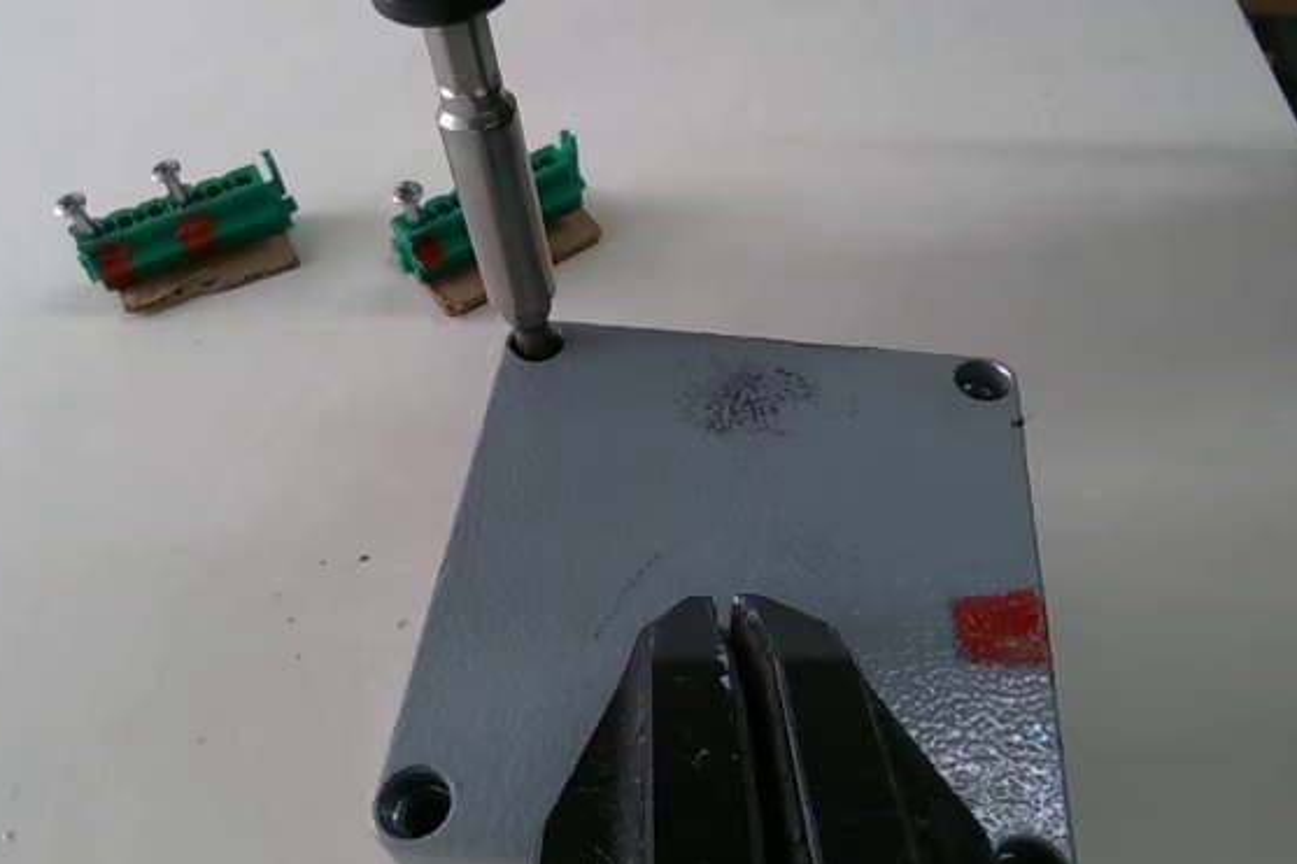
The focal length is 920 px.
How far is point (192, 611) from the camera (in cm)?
17.1
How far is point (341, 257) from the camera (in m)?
0.224
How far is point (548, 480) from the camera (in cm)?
11.8
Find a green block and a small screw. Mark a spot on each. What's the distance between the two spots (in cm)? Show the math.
Green block: pixel (241, 208), depth ≈ 21.3 cm
Small screw: pixel (73, 203), depth ≈ 19.7 cm
Gap across the image ≈ 3.0 cm
Depth gap = 21.3 − 19.7 = 1.6 cm
Distance = √(gap across the image² + depth gap²) = √(3.0² + 1.6²) = 3.4 cm
